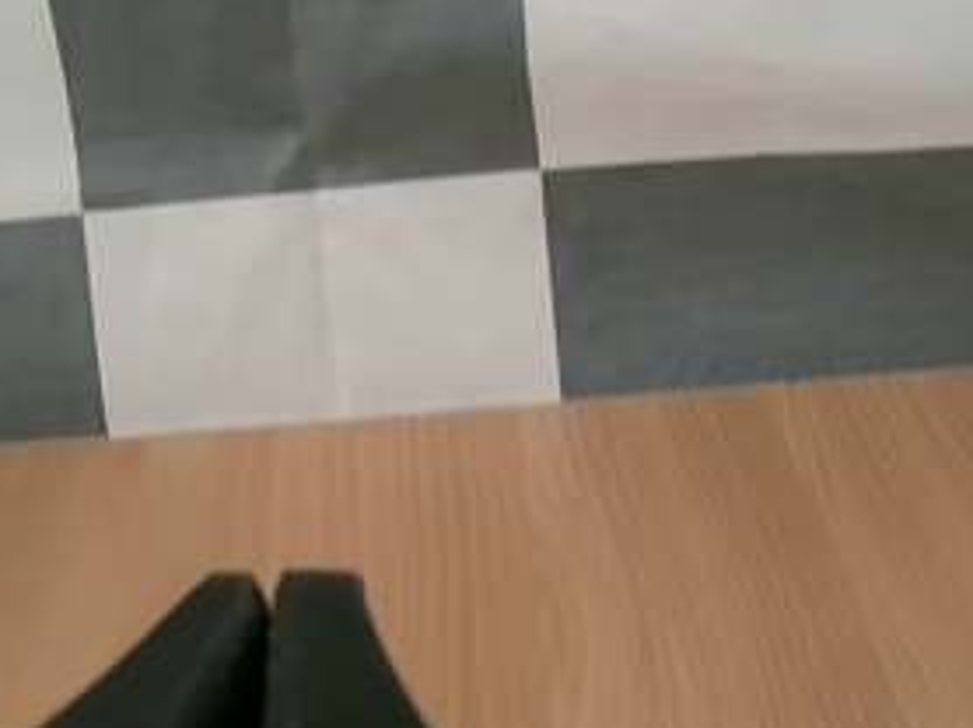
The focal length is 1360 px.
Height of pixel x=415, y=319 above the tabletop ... 1.2 inches
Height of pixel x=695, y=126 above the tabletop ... 3.5 inches
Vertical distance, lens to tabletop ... 9.5 inches
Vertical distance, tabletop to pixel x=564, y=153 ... 3.2 inches
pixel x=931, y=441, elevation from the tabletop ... 0.0 inches
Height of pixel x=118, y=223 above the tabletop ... 2.7 inches
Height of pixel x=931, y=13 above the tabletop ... 4.8 inches
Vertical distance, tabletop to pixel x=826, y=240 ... 1.9 inches
